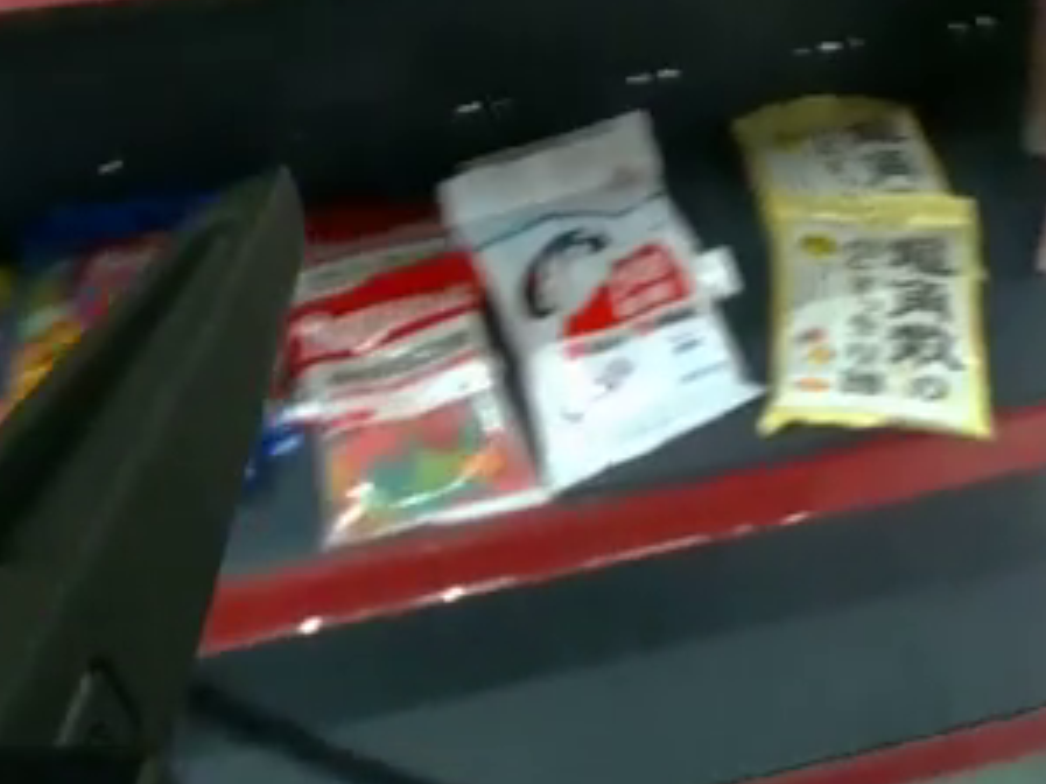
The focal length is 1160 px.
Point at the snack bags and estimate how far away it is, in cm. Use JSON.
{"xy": [582, 281], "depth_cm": 69.9}
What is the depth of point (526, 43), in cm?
77.1
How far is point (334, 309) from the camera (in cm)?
69.1
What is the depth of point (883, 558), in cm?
103.8
